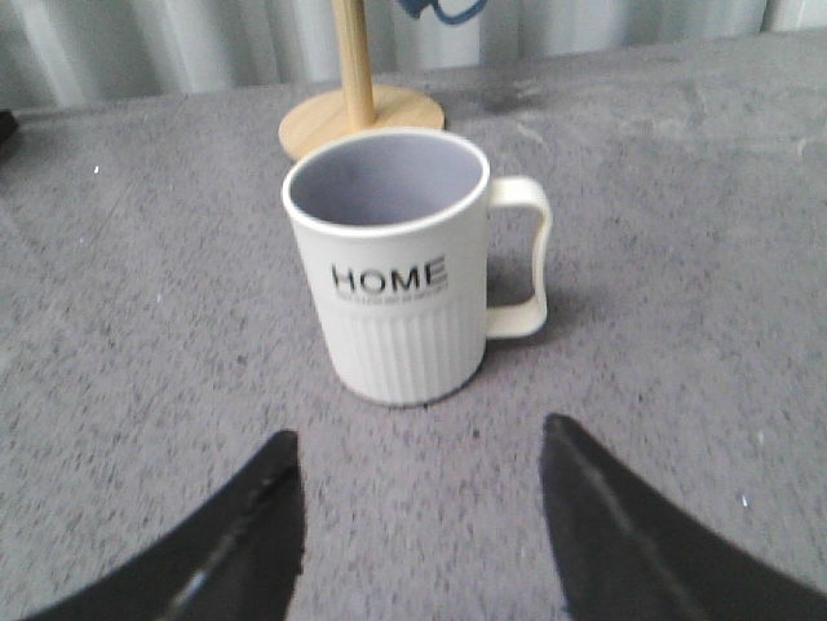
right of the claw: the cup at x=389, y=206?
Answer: No
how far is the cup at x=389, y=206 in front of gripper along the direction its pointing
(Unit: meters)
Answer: 0.191 metres
